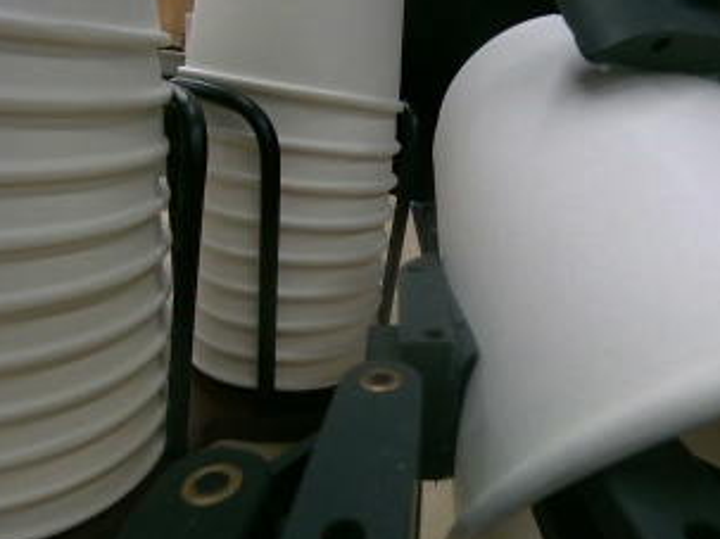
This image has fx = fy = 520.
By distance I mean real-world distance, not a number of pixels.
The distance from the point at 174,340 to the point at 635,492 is 5.7 inches.
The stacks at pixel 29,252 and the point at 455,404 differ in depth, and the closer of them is the point at 455,404.
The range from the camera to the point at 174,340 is 6.6 inches.
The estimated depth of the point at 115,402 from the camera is 6.0 inches.
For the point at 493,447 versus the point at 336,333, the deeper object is the point at 336,333.
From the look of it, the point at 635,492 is 2.0 inches from the camera.
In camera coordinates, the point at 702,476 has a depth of 2.1 inches.
